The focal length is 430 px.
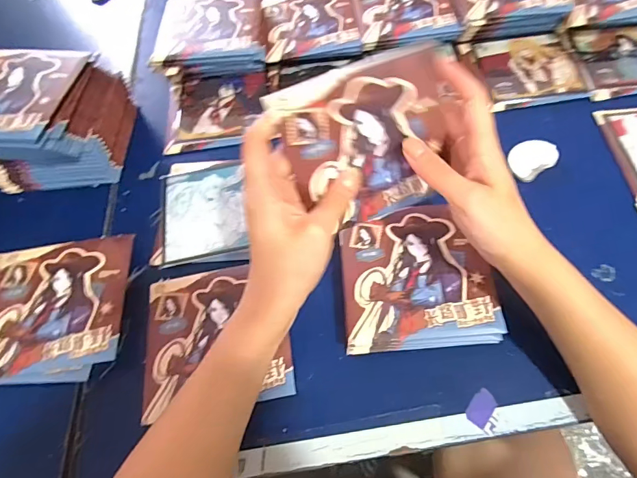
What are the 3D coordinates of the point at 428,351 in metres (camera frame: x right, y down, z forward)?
(0.089, 0.090, 0.337)

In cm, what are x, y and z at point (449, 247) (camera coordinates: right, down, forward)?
(11.0, 0.7, 35.0)

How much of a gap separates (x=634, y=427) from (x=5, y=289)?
0.504 meters

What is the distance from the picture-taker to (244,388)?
0.298m

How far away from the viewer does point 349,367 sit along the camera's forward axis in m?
0.341

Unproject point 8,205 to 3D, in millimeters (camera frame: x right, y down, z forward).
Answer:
(-325, -36, 472)

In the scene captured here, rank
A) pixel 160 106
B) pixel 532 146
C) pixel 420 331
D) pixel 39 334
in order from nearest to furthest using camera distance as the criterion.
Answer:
1. pixel 420 331
2. pixel 39 334
3. pixel 532 146
4. pixel 160 106

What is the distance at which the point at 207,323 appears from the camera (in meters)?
0.369

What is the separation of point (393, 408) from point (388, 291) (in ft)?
0.290

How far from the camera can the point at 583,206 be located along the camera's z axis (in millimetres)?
384

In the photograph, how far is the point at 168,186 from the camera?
0.449 m

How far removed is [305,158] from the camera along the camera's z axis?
0.977ft

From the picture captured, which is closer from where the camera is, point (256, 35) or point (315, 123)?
point (315, 123)

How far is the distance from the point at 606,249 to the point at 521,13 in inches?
11.13

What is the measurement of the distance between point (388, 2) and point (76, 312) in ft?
1.558

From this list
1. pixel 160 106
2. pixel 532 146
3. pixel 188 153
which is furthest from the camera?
pixel 160 106

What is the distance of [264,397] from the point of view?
33.1cm

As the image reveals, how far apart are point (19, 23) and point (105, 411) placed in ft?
2.038

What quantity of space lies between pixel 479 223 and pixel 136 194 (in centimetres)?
34.8

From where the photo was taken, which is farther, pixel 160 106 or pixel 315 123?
pixel 160 106

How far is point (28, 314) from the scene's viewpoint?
381mm

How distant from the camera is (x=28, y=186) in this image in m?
0.466

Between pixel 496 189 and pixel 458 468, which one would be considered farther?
pixel 458 468
